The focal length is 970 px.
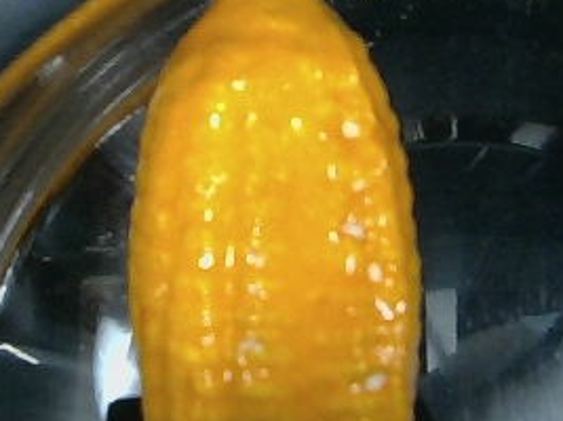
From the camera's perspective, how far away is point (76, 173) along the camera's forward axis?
180 millimetres

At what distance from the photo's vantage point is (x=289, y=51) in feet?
0.434

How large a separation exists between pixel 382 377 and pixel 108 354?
0.087m

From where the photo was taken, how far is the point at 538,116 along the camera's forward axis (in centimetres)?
21.4

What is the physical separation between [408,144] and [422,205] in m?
0.014

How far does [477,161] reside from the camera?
0.715 ft

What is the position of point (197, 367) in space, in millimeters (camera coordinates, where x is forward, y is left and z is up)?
(128, 11, -20)

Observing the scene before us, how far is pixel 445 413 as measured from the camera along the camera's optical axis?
0.225 metres

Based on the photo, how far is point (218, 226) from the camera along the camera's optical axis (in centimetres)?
12.9

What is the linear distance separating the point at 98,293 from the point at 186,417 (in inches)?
2.97

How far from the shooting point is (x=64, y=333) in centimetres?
19.9

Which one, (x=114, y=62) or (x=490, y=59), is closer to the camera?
(x=114, y=62)

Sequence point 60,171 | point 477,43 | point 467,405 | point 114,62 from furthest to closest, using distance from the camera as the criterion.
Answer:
1. point 467,405
2. point 477,43
3. point 60,171
4. point 114,62

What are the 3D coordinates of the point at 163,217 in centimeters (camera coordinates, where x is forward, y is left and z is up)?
(13.2, 1.6, -0.1)

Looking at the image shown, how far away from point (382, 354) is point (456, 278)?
0.093 m

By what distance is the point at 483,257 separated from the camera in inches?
8.72

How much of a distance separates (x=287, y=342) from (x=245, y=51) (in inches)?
1.54

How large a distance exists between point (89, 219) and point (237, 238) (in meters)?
0.070

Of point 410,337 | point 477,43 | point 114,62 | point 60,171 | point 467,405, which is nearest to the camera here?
point 410,337

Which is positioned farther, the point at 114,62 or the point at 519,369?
the point at 519,369

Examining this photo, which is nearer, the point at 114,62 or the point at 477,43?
the point at 114,62

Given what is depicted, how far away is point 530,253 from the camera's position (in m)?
0.222

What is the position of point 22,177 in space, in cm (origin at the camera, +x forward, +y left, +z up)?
(16.6, 4.5, 0.6)
